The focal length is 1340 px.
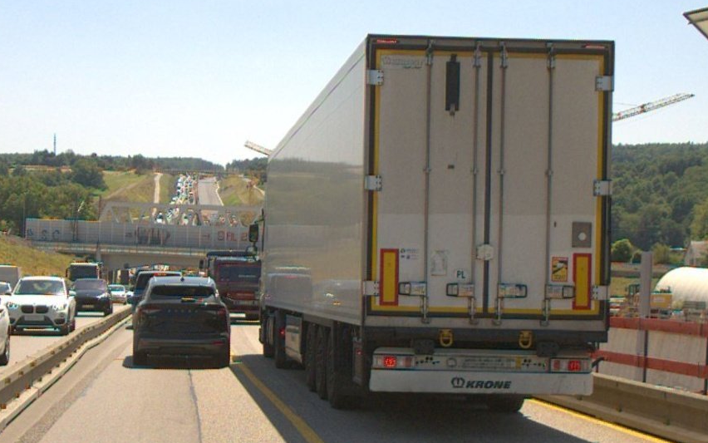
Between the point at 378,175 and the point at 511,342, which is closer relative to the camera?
the point at 378,175

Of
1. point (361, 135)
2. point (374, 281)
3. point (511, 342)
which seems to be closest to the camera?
point (374, 281)

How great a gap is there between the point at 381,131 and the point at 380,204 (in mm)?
686

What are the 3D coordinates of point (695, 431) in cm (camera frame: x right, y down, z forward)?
(340, 202, 1385)

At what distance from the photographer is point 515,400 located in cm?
1662

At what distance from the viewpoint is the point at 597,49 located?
1402 centimetres

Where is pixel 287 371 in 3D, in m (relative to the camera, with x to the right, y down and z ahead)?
(-1.15, 2.52, 23.50)

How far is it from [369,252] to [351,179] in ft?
5.96

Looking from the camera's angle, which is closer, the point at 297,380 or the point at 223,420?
the point at 223,420

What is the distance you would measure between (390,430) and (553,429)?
190cm

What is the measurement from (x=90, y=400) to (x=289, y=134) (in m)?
7.31

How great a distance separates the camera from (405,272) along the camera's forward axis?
1368 centimetres

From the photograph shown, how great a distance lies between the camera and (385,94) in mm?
13298

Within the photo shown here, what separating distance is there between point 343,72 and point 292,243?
6549 millimetres

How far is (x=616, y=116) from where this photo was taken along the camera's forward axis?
14.1 metres

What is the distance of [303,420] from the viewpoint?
589 inches

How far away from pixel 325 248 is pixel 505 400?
9.81 ft

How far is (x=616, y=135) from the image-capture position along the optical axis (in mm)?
14076

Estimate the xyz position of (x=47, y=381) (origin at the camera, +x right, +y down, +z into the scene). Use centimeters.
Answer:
(-422, 211, 1818)

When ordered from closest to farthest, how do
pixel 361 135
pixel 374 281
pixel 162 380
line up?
pixel 374 281 → pixel 361 135 → pixel 162 380

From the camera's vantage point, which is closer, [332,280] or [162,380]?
[332,280]

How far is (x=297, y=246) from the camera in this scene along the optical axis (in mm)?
21122

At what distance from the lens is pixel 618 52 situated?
1409 cm
